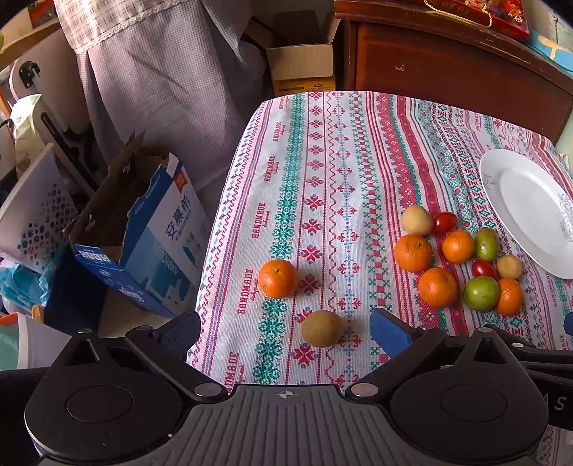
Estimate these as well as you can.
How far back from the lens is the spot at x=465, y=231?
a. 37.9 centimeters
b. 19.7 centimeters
b. 19.7 centimeters
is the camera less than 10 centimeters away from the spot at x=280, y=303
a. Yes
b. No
b. No
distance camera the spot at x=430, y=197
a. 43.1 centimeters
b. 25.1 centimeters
b. 25.1 centimeters
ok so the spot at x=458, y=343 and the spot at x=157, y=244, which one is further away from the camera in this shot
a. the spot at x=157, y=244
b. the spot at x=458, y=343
a. the spot at x=157, y=244
